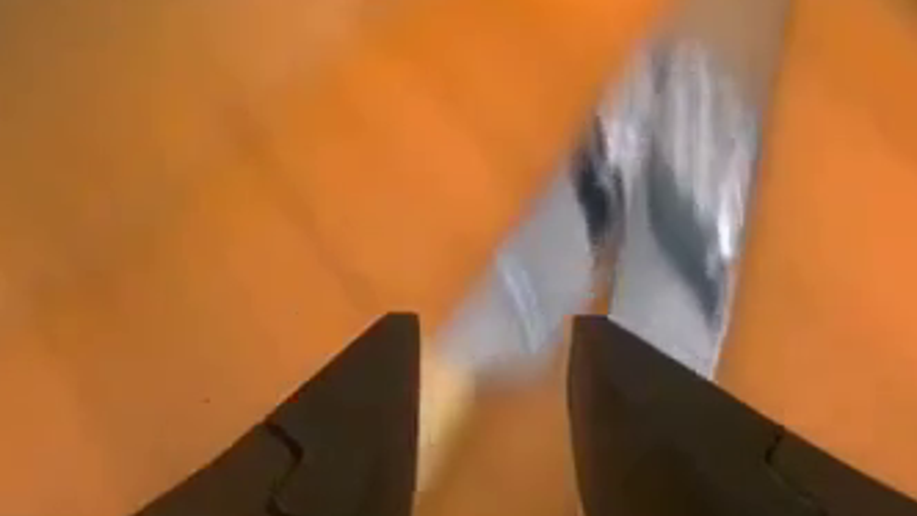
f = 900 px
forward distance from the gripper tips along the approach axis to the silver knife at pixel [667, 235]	4.9 cm.
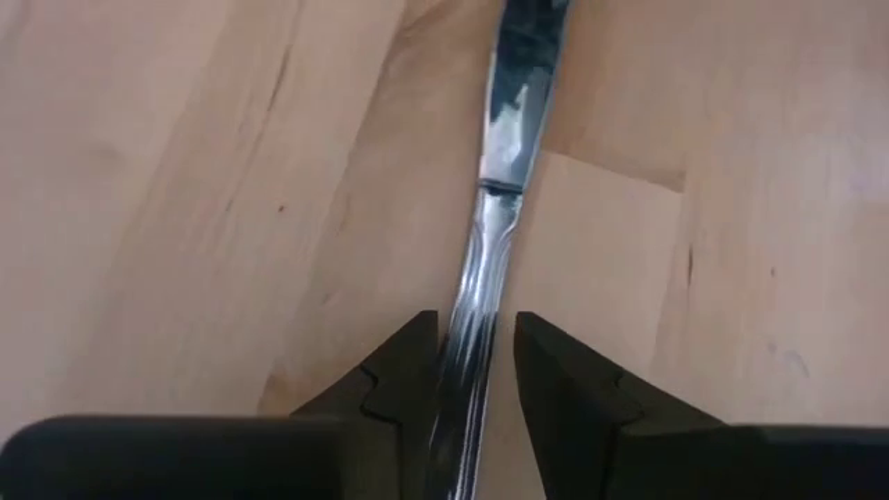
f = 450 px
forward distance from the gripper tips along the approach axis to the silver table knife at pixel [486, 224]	1.6 cm.
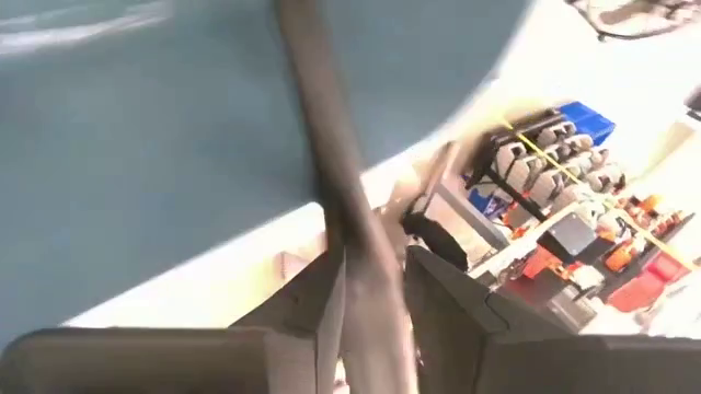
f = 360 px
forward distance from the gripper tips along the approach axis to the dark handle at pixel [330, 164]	2.7 cm.
